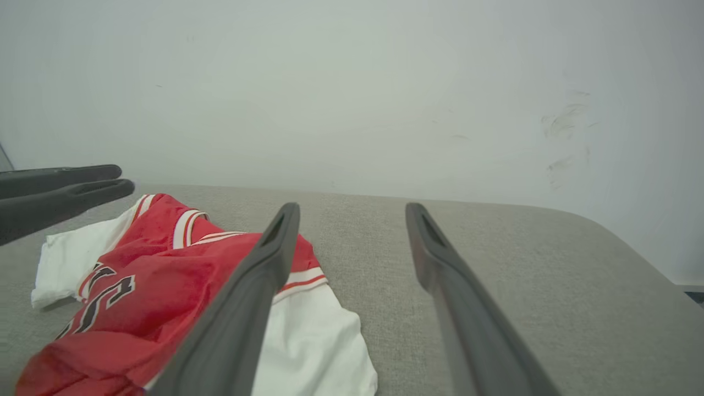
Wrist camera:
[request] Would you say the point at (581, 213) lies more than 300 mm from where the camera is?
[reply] yep
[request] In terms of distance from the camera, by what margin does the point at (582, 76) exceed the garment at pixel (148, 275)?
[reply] Looks like 282 mm.
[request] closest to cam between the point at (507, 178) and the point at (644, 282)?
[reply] Should be the point at (644, 282).
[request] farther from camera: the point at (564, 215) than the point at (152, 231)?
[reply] yep
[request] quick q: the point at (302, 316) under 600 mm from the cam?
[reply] yep
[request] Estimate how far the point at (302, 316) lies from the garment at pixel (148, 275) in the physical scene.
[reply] The distance is about 121 mm.
